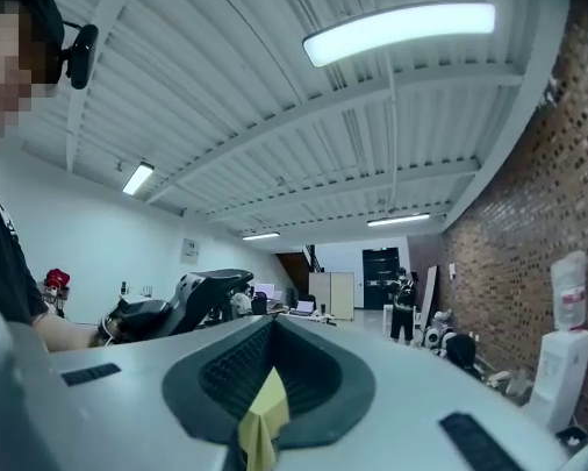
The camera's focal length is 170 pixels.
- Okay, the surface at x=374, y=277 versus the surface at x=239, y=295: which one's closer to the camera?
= surface at x=239, y=295
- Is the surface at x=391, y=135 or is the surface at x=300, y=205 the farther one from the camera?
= surface at x=300, y=205
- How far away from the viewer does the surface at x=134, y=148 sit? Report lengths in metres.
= 1.77
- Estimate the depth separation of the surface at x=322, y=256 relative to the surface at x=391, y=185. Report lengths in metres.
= 6.19
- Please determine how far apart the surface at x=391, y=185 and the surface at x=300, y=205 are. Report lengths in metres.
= 1.81
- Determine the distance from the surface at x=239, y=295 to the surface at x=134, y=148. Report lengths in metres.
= 3.23
